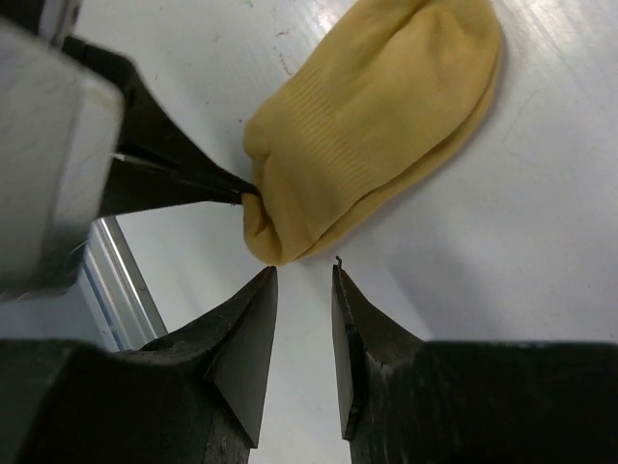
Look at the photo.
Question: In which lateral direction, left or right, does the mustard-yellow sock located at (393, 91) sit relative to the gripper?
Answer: right

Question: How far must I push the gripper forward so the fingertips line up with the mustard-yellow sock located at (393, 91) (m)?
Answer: about 0.062 m

